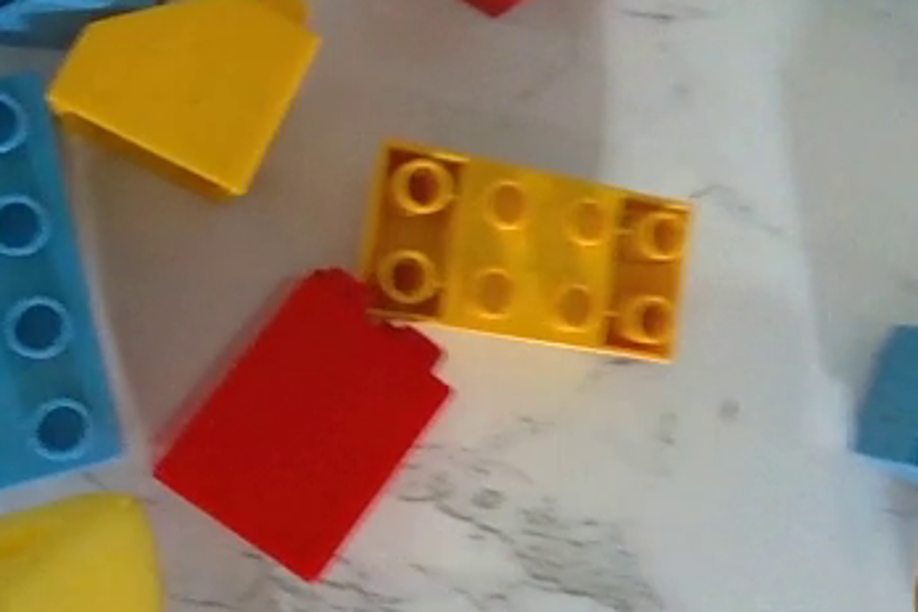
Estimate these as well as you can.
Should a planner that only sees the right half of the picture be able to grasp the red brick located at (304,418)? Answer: no
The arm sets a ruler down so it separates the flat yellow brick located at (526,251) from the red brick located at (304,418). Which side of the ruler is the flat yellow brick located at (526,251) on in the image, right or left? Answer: right
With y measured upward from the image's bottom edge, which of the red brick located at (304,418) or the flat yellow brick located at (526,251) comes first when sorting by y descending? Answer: the flat yellow brick
